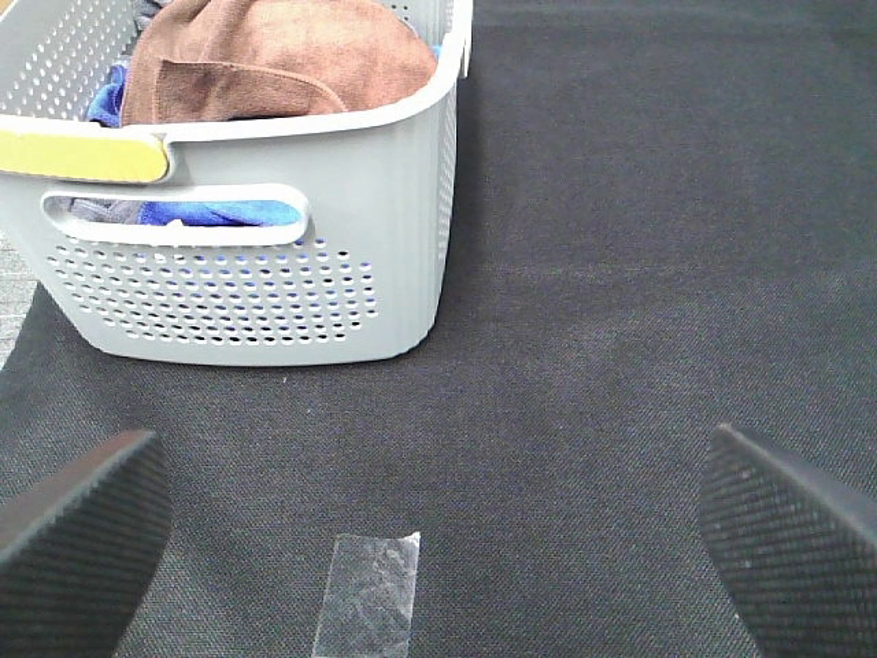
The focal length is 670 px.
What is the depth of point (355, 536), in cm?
35.3
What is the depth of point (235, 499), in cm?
36.7
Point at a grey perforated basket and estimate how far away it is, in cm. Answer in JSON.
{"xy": [248, 281], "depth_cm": 34.6}
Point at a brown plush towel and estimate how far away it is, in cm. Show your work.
Location: (273, 54)
Opposite edges: (131, 63), (431, 53)
Span in the image = √((431 − 131)² + (63 − 53)²) = 300 px
Physical span ≈ 20.3 cm
Distance from the camera = focal length × physical span / span in the image = 670 × 20.3 / 300 = 45.3 cm
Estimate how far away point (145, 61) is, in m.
0.457
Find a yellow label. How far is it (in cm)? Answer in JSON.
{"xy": [81, 148], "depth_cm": 26.4}
